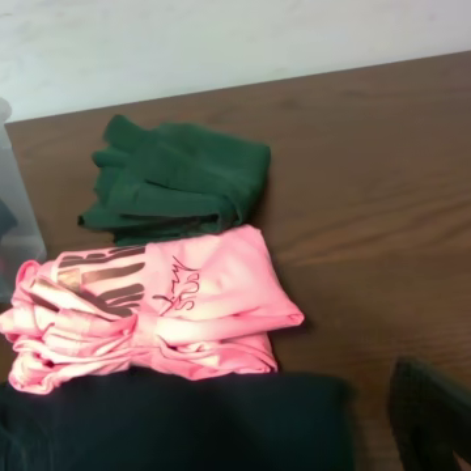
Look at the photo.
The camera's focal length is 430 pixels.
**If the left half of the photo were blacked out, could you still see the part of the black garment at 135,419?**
no

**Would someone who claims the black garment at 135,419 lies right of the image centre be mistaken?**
yes

